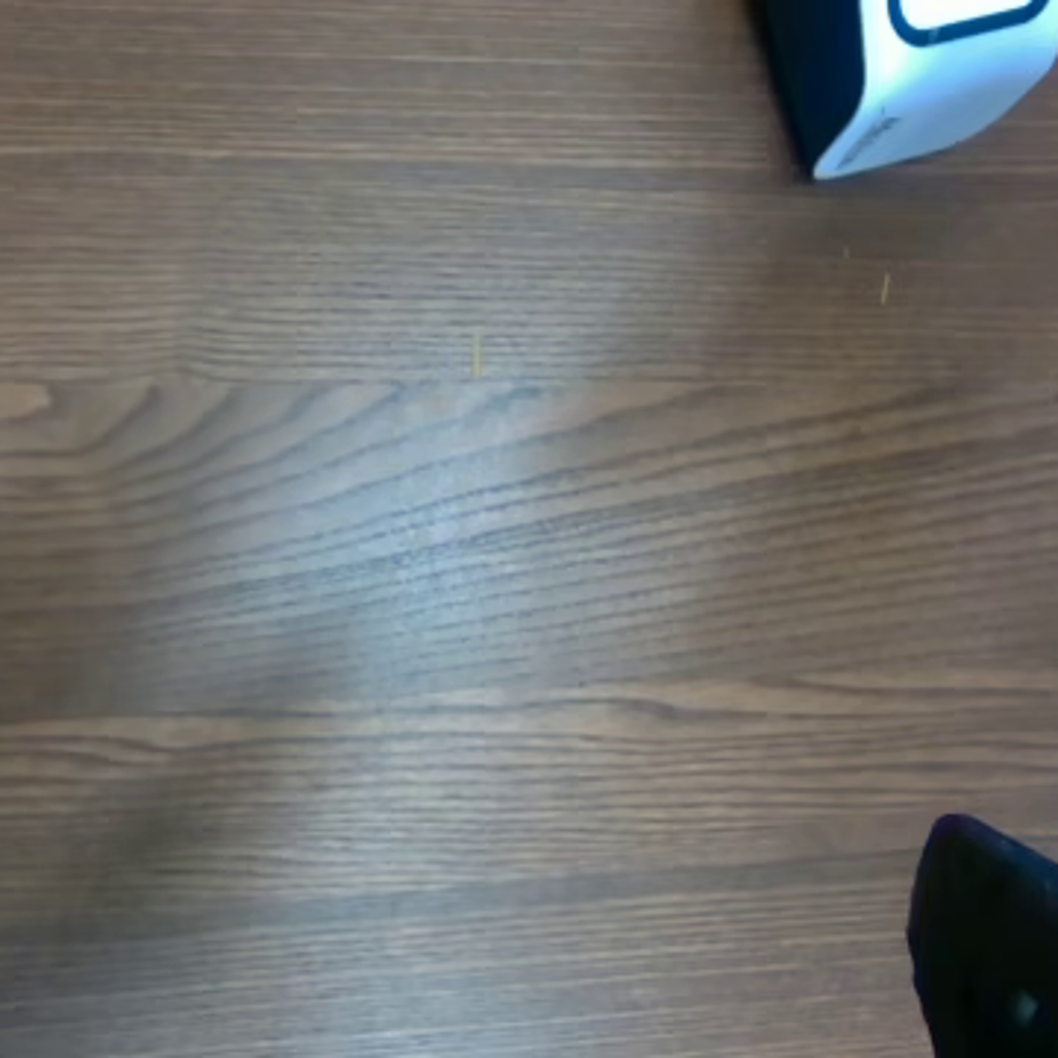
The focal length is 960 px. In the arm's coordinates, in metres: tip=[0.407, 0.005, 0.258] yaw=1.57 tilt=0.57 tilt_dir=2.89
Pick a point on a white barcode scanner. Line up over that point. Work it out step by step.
White barcode scanner: at (903, 72)
Going straight down, the gripper lands at: (278, 690)
Offset right in the picture ~ 0.219 m
Offset up in the picture ~ 0.230 m
Picture right, in the arm's axes = (cos(yaw), sin(yaw)) = (cos(1.57), sin(1.57)) = (0.001, 1.000)
Picture up, in the arm's axes = (-sin(yaw), cos(yaw)) = (-1.000, 0.001)
Move = offset right * picture right + offset up * picture up = 0.219 * (0.001, 1.000) + 0.230 * (-1.000, 0.001) = (-0.230, 0.219) m
Target = tip + move = (0.407, 0.005) + (-0.230, 0.219) = (0.177, 0.224) m
Distance to move = sqrt((-0.230)**2 + 0.219**2) = 0.318 m
Lined up already (within 0.02 m)? 0.318 >= 0.02, so no
